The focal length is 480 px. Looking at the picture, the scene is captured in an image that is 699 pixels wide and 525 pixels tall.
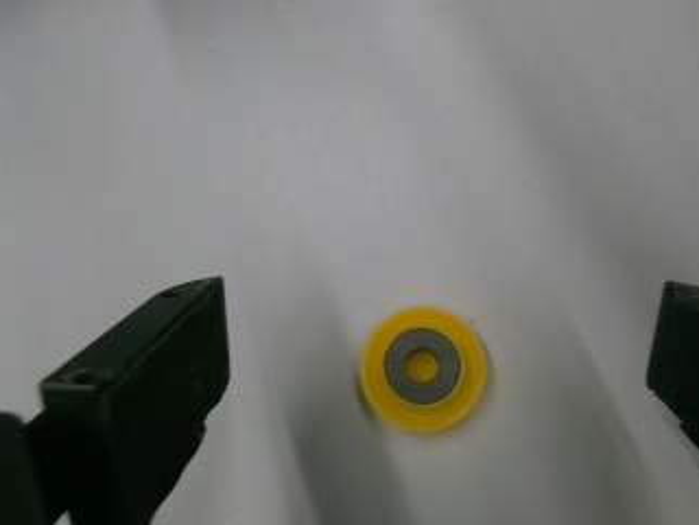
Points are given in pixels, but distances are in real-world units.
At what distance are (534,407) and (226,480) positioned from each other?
76 mm

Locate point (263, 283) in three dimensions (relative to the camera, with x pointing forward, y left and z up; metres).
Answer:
(0.136, 0.024, -0.006)

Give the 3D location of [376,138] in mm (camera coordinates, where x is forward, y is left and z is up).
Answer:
(149, -9, 39)

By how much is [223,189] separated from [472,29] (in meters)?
0.101

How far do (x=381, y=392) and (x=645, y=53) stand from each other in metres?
0.137

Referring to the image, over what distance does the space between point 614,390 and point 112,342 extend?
106 mm

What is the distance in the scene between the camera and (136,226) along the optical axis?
15.1 centimetres

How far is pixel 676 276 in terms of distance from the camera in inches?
4.59

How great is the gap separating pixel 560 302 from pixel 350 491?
0.228ft

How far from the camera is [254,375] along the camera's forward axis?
12.5 cm

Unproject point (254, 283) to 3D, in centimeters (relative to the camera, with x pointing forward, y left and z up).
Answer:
(13.6, 2.6, -0.6)

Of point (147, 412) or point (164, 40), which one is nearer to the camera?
point (147, 412)

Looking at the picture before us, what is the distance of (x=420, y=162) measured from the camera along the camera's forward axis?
0.143 metres

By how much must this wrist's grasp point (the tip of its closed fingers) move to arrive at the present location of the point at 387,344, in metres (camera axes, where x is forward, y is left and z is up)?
(0.006, 0.009, -0.014)

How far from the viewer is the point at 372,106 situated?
0.155 m

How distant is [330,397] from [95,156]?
0.115 metres

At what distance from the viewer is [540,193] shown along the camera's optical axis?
0.133 m

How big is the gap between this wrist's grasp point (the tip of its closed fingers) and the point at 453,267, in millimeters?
20

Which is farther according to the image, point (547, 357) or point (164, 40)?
point (164, 40)

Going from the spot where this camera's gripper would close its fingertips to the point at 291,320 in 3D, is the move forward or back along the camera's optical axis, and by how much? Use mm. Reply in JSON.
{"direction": "forward", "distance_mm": 19}

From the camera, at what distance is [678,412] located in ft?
0.255

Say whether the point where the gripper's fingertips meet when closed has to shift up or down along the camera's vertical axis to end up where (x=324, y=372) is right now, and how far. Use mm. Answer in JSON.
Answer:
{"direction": "down", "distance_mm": 22}

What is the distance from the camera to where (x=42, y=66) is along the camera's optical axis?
188mm

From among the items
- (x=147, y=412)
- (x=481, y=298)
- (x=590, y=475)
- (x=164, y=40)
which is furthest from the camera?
(x=164, y=40)

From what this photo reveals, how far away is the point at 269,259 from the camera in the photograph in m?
0.138

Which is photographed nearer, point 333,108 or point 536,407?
point 536,407

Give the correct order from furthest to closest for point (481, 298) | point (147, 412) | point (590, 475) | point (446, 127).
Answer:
point (446, 127), point (481, 298), point (590, 475), point (147, 412)
